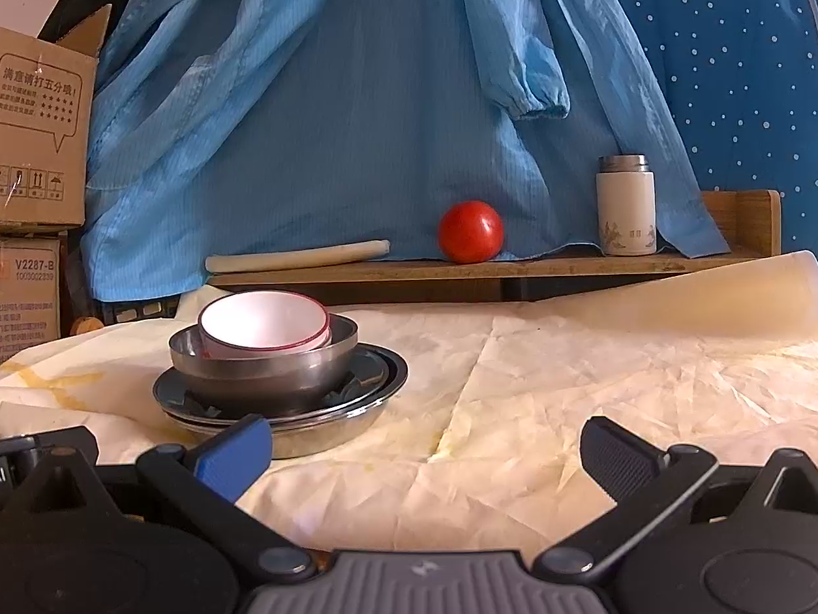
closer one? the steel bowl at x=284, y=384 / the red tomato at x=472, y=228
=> The steel bowl, by the look of it.
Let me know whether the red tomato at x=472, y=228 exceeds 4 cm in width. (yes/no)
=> Yes
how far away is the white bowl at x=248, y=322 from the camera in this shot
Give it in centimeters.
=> The depth is 29.8 cm.
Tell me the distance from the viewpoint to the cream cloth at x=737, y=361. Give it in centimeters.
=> 32.5 cm or so.
